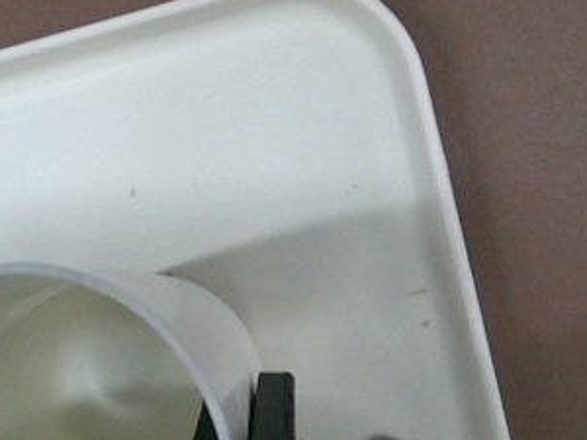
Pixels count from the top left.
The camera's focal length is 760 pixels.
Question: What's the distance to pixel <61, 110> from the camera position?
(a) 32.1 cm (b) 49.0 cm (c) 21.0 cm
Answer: (c)

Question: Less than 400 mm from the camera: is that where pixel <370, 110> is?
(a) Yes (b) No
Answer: (a)

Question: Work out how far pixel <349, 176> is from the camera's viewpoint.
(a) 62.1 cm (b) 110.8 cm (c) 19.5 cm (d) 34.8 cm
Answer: (c)

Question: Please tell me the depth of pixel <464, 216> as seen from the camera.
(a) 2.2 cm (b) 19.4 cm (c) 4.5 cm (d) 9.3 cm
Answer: (b)

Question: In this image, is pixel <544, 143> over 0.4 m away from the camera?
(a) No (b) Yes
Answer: (a)

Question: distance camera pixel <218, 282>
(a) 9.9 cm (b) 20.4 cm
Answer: (b)

